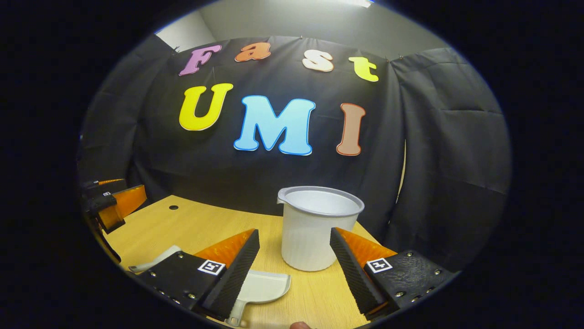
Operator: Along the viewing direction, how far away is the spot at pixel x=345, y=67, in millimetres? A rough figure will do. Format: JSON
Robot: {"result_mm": 647}
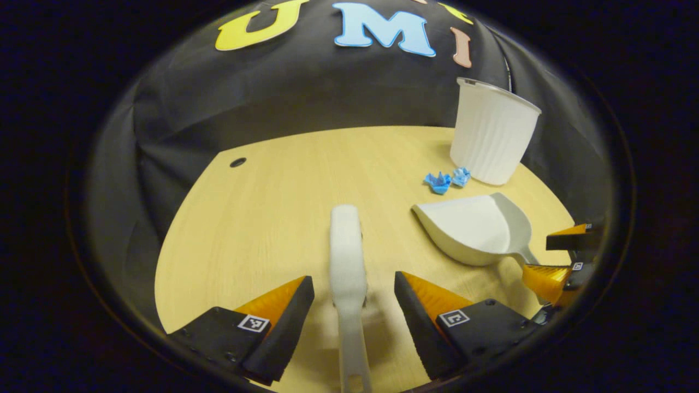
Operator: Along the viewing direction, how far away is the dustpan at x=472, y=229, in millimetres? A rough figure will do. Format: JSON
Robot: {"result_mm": 210}
